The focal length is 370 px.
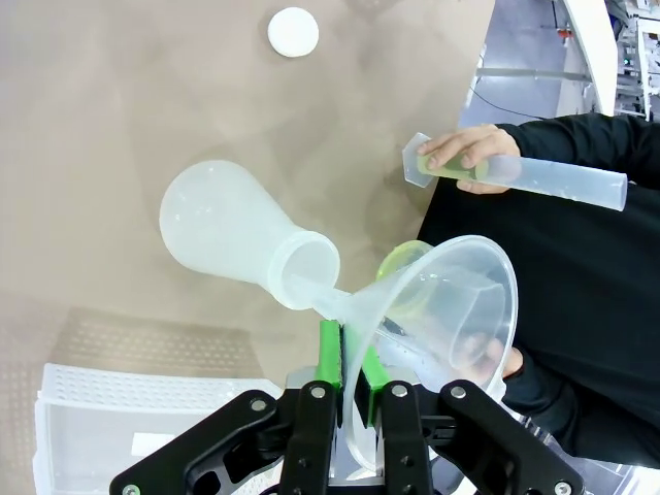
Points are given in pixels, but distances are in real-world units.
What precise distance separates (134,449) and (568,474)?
0.43 m

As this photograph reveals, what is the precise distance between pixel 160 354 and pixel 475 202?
0.46 metres

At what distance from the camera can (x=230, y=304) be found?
0.38 m

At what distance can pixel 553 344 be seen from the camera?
430 millimetres

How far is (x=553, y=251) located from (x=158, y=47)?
0.51 meters

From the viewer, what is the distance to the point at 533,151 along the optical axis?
0.42 meters

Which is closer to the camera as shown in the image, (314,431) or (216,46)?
(314,431)

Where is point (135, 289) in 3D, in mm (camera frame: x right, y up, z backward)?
(-181, -33, -309)

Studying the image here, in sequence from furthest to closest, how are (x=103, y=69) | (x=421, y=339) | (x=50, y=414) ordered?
1. (x=50, y=414)
2. (x=103, y=69)
3. (x=421, y=339)

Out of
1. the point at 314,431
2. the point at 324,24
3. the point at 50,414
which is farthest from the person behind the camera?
the point at 324,24

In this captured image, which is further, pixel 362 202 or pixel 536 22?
pixel 536 22

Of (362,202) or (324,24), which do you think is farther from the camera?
(362,202)

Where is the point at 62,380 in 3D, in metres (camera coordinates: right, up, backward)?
(-0.236, -0.110, -0.251)

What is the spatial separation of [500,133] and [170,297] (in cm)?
38.9

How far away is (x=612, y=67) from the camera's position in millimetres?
1231

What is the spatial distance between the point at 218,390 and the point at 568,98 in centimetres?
400.4

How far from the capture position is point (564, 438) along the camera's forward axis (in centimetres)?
46.1

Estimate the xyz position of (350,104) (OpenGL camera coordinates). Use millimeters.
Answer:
(20, 172, -406)

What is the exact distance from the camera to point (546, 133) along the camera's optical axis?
42.4 centimetres

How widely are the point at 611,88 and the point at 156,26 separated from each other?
6.004 feet

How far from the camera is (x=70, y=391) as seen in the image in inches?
9.48

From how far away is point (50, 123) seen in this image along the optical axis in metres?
0.22

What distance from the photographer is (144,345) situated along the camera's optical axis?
32.7 centimetres
